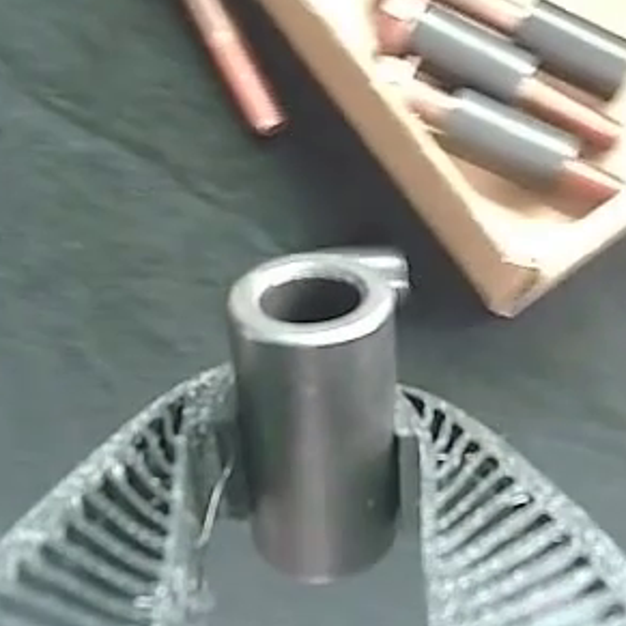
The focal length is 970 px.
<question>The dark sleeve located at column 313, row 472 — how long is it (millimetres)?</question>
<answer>43mm</answer>
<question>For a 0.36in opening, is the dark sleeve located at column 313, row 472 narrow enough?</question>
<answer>no</answer>
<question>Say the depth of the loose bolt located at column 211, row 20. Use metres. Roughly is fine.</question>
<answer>0.30m</answer>
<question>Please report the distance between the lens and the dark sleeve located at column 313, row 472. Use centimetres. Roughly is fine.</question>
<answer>12cm</answer>
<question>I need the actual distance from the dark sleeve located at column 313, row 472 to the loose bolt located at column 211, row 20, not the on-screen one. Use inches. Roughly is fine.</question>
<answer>8in</answer>
